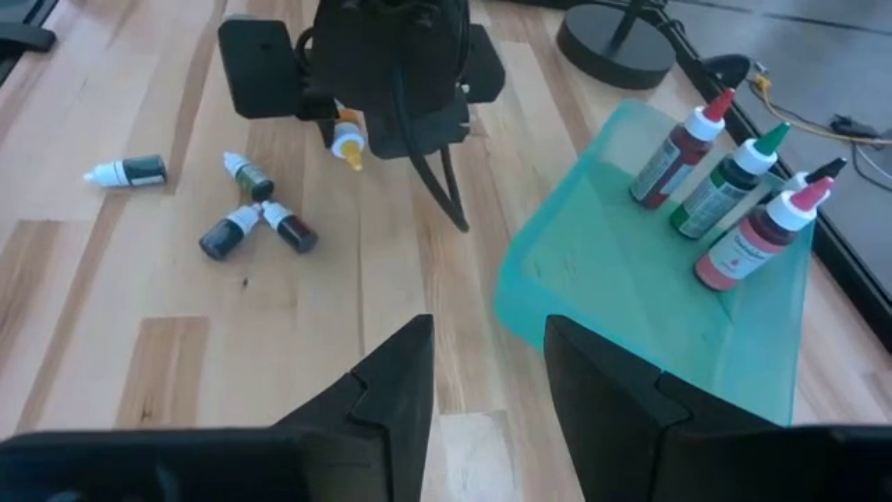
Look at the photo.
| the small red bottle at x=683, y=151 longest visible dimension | 11.8 centimeters |
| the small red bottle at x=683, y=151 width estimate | 3.2 centimeters |
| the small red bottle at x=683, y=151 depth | 37.8 centimeters |
